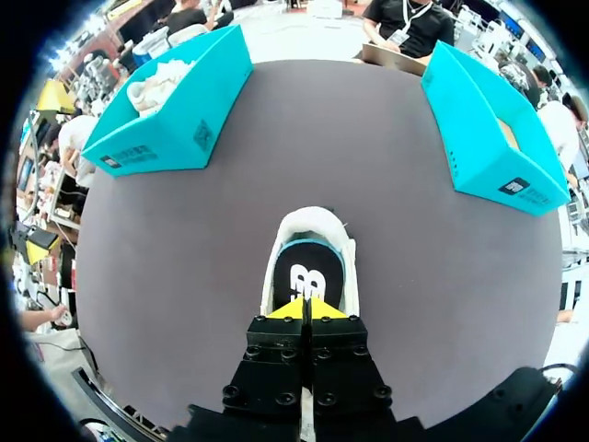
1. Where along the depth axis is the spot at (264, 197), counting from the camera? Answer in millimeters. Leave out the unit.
260
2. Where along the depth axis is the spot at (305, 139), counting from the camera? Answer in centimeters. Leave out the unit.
27.8
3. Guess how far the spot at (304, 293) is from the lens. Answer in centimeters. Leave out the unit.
14.5
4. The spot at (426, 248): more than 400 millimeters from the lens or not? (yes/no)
No
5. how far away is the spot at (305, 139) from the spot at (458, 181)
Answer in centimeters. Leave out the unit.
25.6
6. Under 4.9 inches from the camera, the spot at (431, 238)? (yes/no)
No
